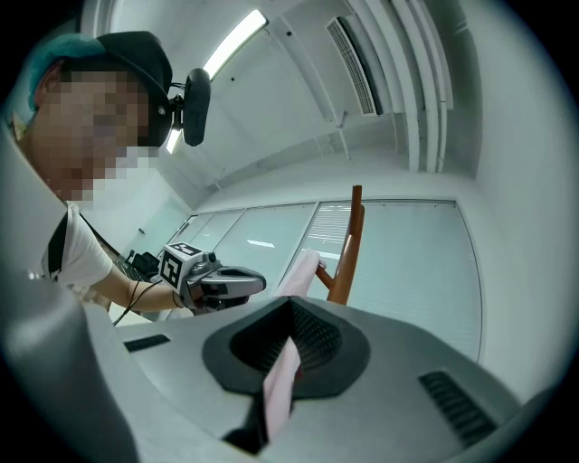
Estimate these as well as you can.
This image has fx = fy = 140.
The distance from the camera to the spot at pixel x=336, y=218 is 3.2 ft.
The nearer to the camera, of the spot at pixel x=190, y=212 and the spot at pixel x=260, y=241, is the spot at pixel x=260, y=241.
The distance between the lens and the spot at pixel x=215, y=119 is 6.2 ft.
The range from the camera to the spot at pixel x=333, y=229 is 3.0 ft.
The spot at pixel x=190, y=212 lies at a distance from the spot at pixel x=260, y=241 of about 10.4 ft.
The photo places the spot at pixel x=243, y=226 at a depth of 4.8 ft.
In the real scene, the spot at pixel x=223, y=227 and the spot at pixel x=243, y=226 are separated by 1.2 ft, point to point.
